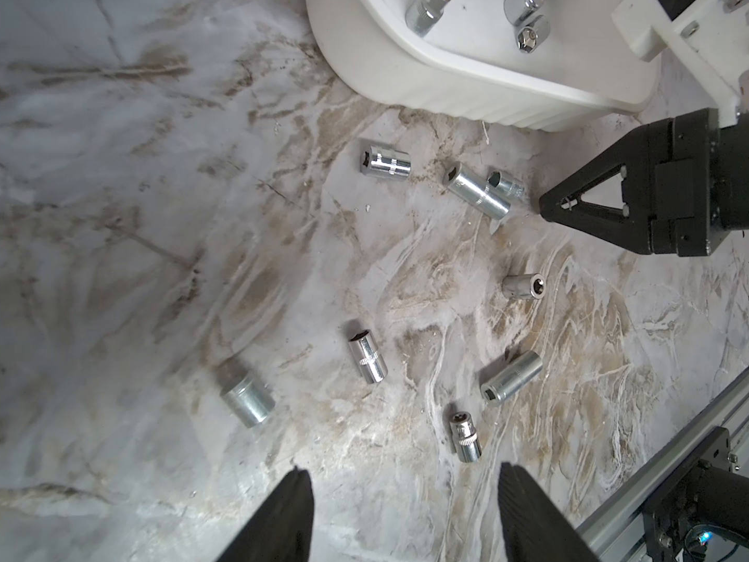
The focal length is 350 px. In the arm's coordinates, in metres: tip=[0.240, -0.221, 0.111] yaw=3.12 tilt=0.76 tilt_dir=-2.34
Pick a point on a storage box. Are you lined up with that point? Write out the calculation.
Storage box: at (455, 86)
Going straight down, the gripper lands at: (302, 403)
Gap right in the image ≈ 0.056 m
Gap up in the image ≈ 0.145 m
Image right, in the arm's axes = (cos(yaw), sin(yaw)) = (cos(3.12), sin(3.12)) = (-1.000, 0.022)
Image up, in the arm's axes = (-sin(yaw), cos(yaw)) = (-0.022, -1.000)
Move = gap right × image right + gap up × image up = 0.056 × (-1.000, 0.022) + 0.145 × (-0.022, -1.000) = (-0.059, -0.144) m
New position = tip + move = (0.240, -0.221) + (-0.059, -0.144) = (0.181, -0.365) m
Distance to move = √((-0.059)² + (-0.144)²) = 0.156 m
Lined up (within 0.02 m)? 0.156 ≥ 0.02, so no
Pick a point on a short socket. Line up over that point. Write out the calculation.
Short socket: at (506, 184)
Going straight down, the gripper lands at: (302, 403)
Gap right in the image ≈ 0.132 m
Gap up in the image ≈ 0.124 m
Image right, in the arm's axes = (cos(yaw), sin(yaw)) = (cos(3.12), sin(3.12)) = (-1.000, 0.022)
Image up, in the arm's axes = (-sin(yaw), cos(yaw)) = (-0.022, -1.000)
Move = gap right × image right + gap up × image up = 0.132 × (-1.000, 0.022) + 0.124 × (-0.022, -1.000) = (-0.135, -0.121) m
New position = tip + move = (0.240, -0.221) + (-0.135, -0.121) = (0.105, -0.342) m
Distance to move = √((-0.135)² + (-0.121)²) = 0.181 m
Already lined up (within 0.02 m)? 0.181 ≥ 0.02, so no
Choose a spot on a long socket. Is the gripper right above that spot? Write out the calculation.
Long socket: at (477, 197)
Going straight down, the gripper lands at: (302, 403)
Gap right in the image ≈ 0.107 m
Gap up in the image ≈ 0.112 m
Image right, in the arm's axes = (cos(yaw), sin(yaw)) = (cos(3.12), sin(3.12)) = (-1.000, 0.022)
Image up, in the arm's axes = (-sin(yaw), cos(yaw)) = (-0.022, -1.000)
Move = gap right × image right + gap up × image up = 0.107 × (-1.000, 0.022) + 0.112 × (-0.022, -1.000) = (-0.109, -0.110) m
New position = tip + move = (0.240, -0.221) + (-0.109, -0.110) = (0.131, -0.331) m
Distance to move = √((-0.109)² + (-0.110)²) = 0.155 m
Lined up (within 0.02 m)? 0.155 ≥ 0.02, so no
